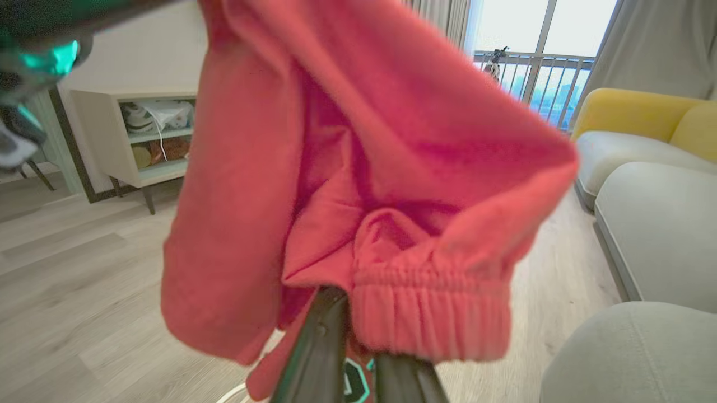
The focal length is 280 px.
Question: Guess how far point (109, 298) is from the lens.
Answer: 0.8 m

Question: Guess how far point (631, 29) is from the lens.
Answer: 2.4 m

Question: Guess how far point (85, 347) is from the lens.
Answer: 0.7 m

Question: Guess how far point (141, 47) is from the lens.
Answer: 1.4 m

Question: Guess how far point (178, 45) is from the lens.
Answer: 1.5 m

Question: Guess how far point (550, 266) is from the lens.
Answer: 1.1 m

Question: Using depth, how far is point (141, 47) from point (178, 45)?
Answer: 0.2 m

